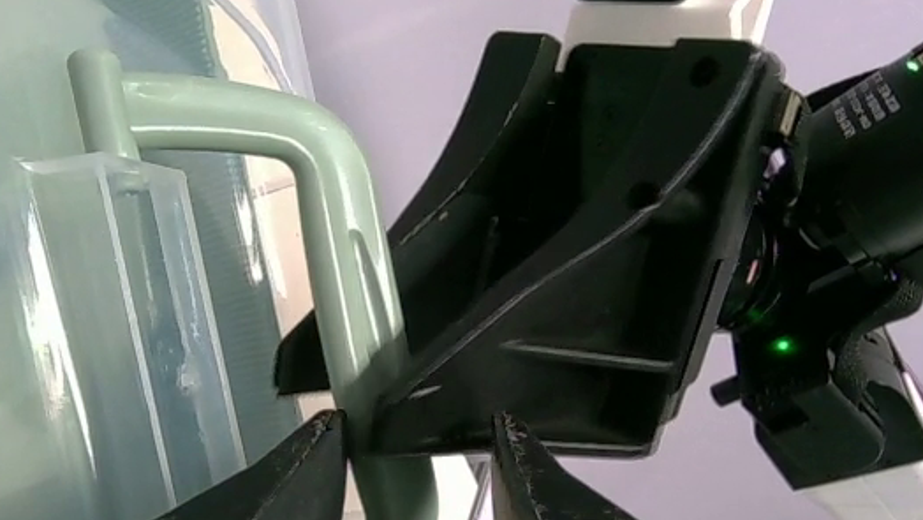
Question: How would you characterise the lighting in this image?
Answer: Bright, with glossy reflections

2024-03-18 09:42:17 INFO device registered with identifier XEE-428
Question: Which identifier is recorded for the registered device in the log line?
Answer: The recorded identifier is XEE-428.

Question: In order to align with the mint handle seen at (x=333, y=185), should the arm translate left or right?
Answer: left

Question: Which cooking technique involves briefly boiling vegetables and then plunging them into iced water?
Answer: Blanching

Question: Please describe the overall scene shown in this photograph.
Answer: A black robotic gripper is positioned around a curved, pale green tubular bar, with the dark tips of another gripper visible at the lower edge. Clear, transparent material and a greenish surface appear on the left. The background is a plain, pale lavender surface, and a small green light glows on the black equipment at the right.

